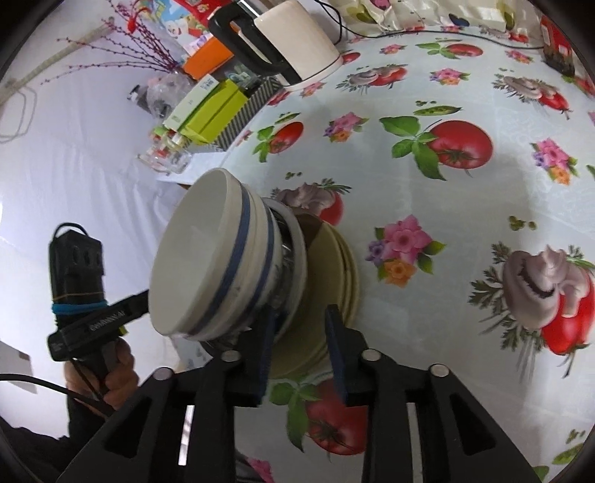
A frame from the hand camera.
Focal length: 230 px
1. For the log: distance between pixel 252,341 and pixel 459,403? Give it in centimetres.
8.2 cm
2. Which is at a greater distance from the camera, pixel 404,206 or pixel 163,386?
Pixel 404,206
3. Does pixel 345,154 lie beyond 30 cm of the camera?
No
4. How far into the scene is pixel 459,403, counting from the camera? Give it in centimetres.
4.7 cm
